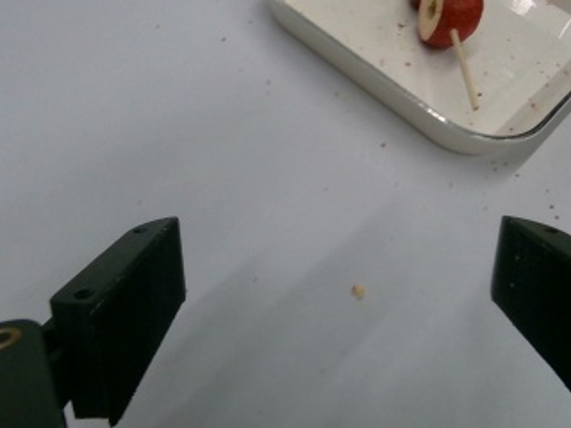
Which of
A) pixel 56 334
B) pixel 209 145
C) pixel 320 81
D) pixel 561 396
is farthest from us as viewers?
pixel 320 81

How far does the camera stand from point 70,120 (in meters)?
0.157

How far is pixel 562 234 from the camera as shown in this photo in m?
0.081

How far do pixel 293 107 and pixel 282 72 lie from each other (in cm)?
2.2

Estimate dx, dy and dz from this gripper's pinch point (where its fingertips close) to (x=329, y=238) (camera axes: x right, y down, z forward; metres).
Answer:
(0.003, 0.001, 0.026)

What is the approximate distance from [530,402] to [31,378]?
13.2 cm

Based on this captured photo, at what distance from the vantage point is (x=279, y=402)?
113 mm

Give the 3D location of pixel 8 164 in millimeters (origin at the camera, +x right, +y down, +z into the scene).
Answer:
(-103, -18, 146)

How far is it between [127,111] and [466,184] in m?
0.142

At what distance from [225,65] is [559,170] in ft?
0.503

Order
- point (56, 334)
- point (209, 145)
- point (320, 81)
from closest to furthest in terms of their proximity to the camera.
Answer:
1. point (56, 334)
2. point (209, 145)
3. point (320, 81)

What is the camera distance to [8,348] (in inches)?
2.24

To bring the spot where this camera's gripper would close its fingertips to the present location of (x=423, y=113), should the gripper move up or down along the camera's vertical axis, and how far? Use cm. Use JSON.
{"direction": "up", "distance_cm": 4.7}

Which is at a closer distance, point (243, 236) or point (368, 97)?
point (243, 236)

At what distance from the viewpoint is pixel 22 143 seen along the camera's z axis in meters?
0.150

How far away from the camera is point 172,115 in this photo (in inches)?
6.36

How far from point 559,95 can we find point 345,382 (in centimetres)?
16.7

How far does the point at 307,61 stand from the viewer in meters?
0.182

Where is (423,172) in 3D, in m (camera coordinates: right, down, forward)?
(0.056, -0.017, 0.156)

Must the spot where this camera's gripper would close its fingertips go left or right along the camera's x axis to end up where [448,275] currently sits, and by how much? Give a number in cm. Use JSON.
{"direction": "right", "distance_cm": 4.5}

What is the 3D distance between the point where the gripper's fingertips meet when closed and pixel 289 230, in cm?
2.9

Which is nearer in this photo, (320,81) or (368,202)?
(368,202)

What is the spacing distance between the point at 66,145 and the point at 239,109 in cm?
6.9

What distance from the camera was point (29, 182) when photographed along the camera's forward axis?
0.143 meters

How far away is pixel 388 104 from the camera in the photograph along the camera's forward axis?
165 mm

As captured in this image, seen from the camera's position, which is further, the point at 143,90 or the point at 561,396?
the point at 143,90

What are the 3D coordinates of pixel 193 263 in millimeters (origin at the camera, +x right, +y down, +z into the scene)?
(-31, 17, 132)
